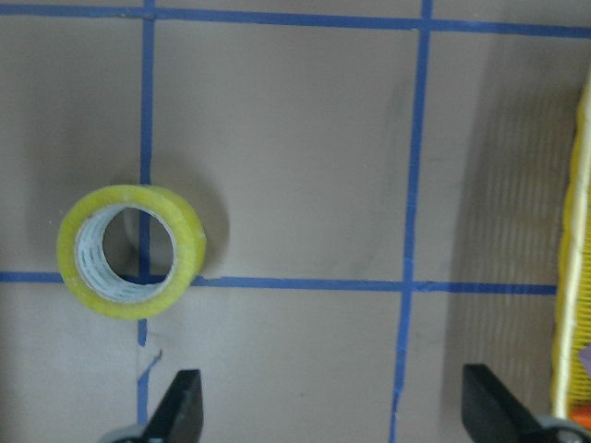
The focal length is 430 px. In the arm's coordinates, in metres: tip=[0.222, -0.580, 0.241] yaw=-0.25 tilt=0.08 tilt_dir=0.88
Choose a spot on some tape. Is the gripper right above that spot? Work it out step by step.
Tape: pixel (112, 295)
Spot straight below the gripper: (304, 278)
Offset right in the picture ≈ -0.158 m
Offset up in the picture ≈ -0.003 m
Picture right, in the arm's axes = (cos(yaw), sin(yaw)) = (cos(-0.25), sin(-0.25)) = (0.969, -0.247)
Picture up, in the arm's axes = (-sin(yaw), cos(yaw)) = (0.247, 0.969)
Move = offset right * picture right + offset up * picture up = -0.158 * (0.969, -0.247) + (-0.003) * (0.247, 0.969) = (-0.154, 0.036) m
Goal = tip + move = (0.222, -0.580) + (-0.154, 0.036) = (0.068, -0.544) m
Distance to move = sqrt((-0.154)^2 + 0.036^2) = 0.158 m
Lined up (within 0.02 m)? 0.158 >= 0.02, so no
